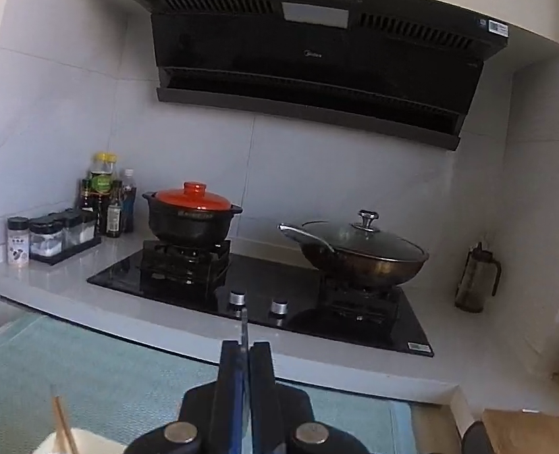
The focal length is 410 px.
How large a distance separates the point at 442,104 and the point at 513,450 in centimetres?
84.6

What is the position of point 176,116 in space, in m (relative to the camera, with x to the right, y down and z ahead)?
(-0.317, -0.351, 1.211)

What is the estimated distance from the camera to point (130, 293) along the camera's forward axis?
2.608 ft

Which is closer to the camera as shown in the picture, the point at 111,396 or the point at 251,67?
the point at 111,396

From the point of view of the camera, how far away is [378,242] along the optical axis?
884 mm

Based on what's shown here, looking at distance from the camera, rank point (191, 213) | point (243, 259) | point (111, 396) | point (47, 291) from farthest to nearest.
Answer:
point (243, 259) > point (191, 213) > point (47, 291) > point (111, 396)

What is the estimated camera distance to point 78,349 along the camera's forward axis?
64.2 cm

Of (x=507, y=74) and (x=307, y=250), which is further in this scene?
(x=507, y=74)

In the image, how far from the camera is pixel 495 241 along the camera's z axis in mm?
1072

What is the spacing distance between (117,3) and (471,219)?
1258 mm

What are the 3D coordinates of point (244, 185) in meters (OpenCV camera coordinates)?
(-0.105, -0.127, 1.228)

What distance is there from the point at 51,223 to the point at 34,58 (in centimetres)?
41.2

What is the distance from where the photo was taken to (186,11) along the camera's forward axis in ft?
3.004

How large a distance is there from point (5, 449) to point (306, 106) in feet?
3.368

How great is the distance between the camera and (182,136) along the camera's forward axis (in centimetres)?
122.0

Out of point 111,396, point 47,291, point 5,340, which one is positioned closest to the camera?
point 111,396

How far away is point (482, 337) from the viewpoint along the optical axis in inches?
34.51

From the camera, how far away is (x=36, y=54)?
78.2 cm

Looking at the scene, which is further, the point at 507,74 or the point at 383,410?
the point at 507,74

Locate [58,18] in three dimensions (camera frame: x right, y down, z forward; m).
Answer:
(-0.548, -0.544, 0.823)

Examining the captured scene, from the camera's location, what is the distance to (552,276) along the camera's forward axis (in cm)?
74.4

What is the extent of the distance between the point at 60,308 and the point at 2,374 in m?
0.219

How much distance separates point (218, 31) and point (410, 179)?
68.9cm
